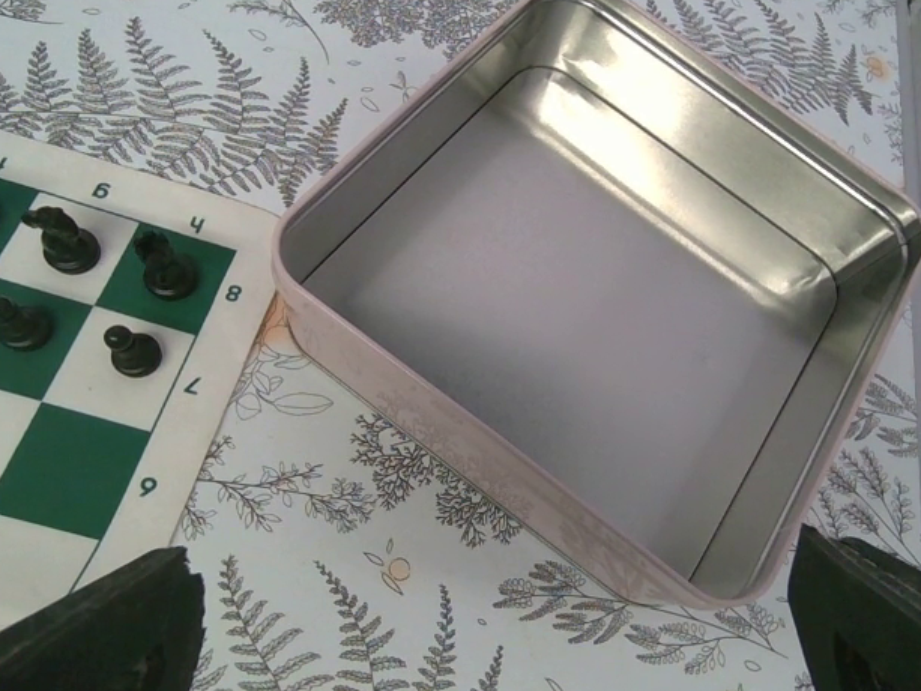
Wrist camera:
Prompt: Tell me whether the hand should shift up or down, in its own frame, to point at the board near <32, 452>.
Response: Shift down.

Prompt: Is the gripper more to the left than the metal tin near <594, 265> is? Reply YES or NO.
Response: YES

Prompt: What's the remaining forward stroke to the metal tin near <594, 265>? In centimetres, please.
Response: It's 19.6 cm.

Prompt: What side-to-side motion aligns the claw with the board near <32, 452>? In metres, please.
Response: Just about 0.156 m to the left.

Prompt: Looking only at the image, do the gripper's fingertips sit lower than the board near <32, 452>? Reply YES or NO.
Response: YES.

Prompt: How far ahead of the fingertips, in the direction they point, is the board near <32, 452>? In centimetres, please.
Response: Around 9.8 cm to go.

